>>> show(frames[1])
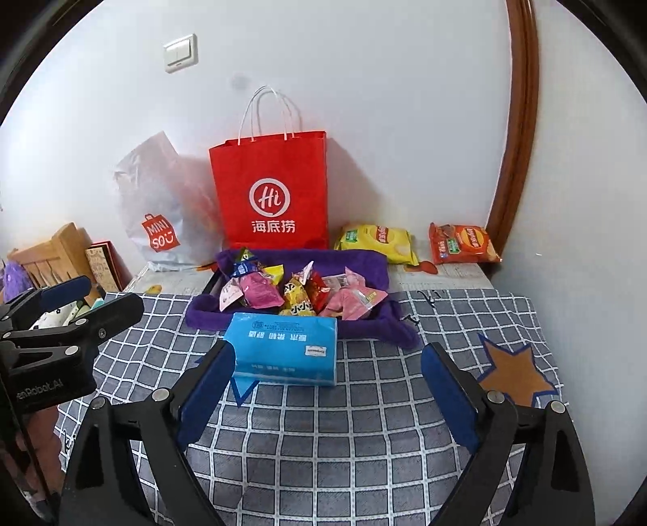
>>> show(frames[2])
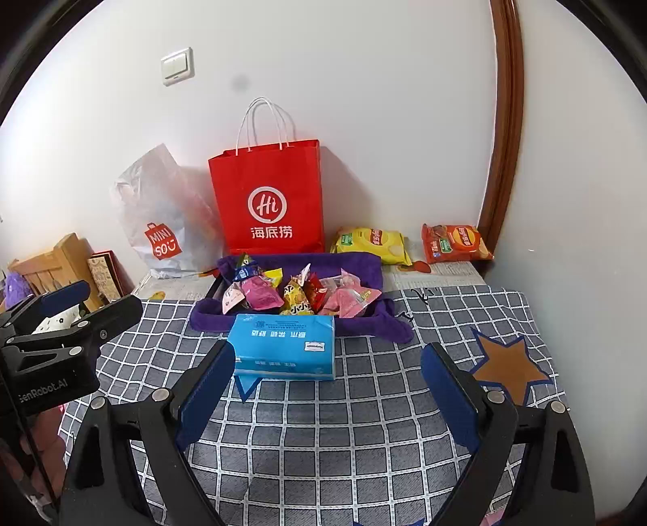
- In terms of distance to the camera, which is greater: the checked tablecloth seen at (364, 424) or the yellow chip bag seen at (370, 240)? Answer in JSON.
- {"estimate": "yellow chip bag"}
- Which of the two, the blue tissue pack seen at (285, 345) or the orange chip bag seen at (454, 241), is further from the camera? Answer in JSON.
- {"estimate": "orange chip bag"}
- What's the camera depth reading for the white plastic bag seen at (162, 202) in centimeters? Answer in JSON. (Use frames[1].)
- {"estimate_cm": 41.7}
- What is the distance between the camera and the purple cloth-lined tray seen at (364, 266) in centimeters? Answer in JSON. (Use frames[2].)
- {"estimate_cm": 52.2}
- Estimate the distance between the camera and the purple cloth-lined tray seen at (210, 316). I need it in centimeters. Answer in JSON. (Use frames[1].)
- {"estimate_cm": 37.6}
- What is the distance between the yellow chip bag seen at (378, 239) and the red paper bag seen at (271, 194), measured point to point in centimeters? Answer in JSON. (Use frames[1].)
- {"estimate_cm": 25.7}
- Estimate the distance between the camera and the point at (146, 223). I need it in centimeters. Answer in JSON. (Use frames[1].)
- {"estimate_cm": 45.6}
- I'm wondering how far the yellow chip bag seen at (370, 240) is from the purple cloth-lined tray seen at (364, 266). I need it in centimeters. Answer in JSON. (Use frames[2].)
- {"estimate_cm": 9.5}
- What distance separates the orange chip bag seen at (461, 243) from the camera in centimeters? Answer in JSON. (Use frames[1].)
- {"estimate_cm": 55.4}
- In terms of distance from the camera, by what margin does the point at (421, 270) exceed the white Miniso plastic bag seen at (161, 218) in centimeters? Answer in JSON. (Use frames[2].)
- {"estimate_cm": 10.5}
